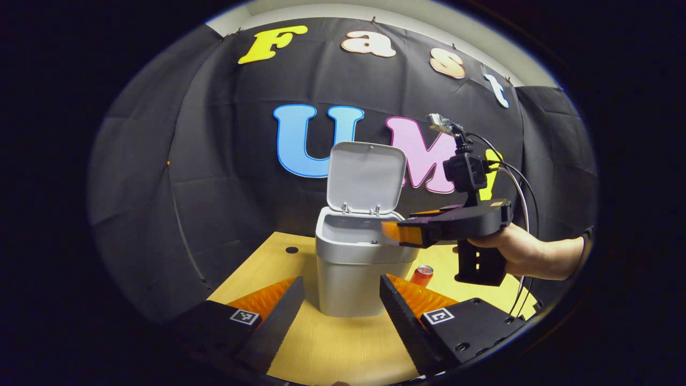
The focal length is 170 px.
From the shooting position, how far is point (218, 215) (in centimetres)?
65.8

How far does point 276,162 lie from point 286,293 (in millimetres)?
600

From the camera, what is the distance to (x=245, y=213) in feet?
2.379

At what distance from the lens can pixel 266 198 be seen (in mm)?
698

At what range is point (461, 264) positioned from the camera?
7.19 inches

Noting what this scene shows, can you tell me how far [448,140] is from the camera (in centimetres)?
56.5

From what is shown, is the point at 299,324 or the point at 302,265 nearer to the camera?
the point at 299,324

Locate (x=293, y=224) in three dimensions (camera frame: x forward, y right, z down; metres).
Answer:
(0.776, -0.233, 0.132)

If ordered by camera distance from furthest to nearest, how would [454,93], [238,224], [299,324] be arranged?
1. [238,224]
2. [454,93]
3. [299,324]

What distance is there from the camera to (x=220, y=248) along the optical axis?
2.259 ft

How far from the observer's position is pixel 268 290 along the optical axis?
0.108 m

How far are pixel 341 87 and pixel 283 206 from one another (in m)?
0.602

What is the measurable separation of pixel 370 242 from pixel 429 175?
15.29 inches

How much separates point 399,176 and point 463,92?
2.046 ft

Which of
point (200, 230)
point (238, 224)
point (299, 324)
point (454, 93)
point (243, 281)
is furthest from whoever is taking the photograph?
point (238, 224)

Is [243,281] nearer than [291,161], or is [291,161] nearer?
[243,281]

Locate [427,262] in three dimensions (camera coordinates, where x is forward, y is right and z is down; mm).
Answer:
(660, 378, 321)

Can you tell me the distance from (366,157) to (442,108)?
0.470m

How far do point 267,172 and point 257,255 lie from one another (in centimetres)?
38.6

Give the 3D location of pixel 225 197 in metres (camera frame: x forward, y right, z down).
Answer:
(0.664, -0.546, -0.016)

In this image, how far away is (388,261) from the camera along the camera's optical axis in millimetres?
291

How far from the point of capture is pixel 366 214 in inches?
18.38

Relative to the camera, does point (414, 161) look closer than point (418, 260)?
Yes
